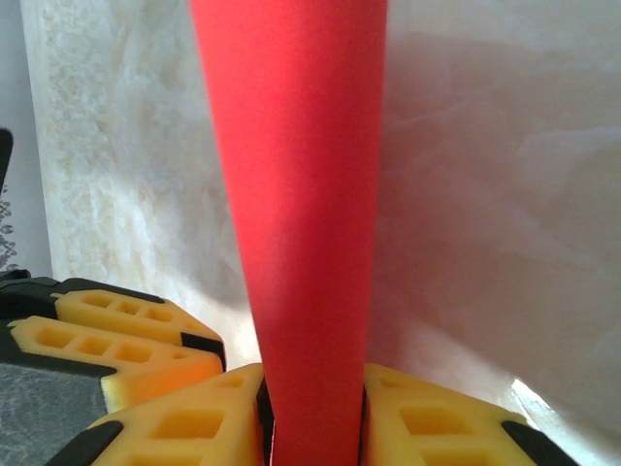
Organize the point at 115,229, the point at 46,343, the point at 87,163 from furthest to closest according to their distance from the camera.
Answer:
the point at 87,163, the point at 115,229, the point at 46,343

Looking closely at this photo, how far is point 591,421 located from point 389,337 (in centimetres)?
5.4

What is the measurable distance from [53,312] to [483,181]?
0.147 metres

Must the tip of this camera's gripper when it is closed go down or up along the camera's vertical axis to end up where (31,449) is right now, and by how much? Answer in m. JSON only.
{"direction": "down", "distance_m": 0.023}

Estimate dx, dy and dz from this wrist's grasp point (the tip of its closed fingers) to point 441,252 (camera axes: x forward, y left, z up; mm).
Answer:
(13, -36, 31)

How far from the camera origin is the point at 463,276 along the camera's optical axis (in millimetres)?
102

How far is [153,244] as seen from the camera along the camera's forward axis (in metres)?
0.257

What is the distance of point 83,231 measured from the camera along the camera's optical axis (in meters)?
0.392

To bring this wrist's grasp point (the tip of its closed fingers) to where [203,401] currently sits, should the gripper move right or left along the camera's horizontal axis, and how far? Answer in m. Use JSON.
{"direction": "left", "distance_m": 0.021}

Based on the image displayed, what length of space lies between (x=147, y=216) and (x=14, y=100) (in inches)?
17.00

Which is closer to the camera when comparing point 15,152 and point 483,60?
point 483,60

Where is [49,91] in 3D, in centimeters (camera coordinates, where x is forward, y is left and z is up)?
(42.0, 29.0, 16.2)

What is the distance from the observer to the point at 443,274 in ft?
0.348

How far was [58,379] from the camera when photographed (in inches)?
3.98

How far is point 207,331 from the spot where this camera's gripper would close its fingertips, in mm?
67

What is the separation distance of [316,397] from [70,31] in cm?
40.0

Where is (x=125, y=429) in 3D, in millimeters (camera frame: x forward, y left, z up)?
(62, 30, -32)

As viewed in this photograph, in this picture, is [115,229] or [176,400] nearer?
[176,400]

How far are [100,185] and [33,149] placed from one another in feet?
1.025

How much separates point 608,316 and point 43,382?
0.451 ft

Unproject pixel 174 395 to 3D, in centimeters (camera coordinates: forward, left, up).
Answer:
(7.3, 2.6, -3.1)

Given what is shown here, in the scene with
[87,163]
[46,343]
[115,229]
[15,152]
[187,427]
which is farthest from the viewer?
[15,152]

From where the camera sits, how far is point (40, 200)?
1.836 ft

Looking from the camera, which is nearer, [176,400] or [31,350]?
[176,400]

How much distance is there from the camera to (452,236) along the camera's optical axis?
0.337ft

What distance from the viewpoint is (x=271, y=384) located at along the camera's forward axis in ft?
0.222

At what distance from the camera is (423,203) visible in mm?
108
